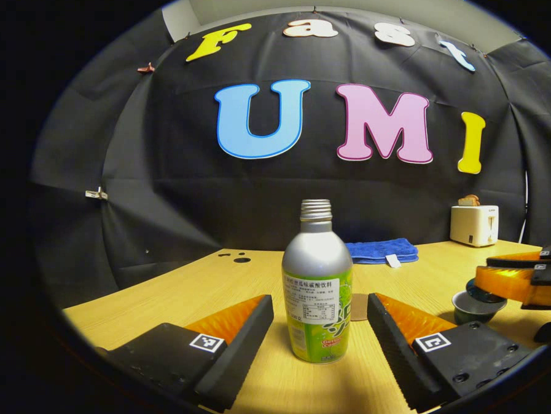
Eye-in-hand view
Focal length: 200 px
the surface at (351, 167) observed depth - 21.7 inches
distance from camera to the surface at (400, 87) - 18.3 inches
the surface at (430, 310) z-depth - 7.5 inches
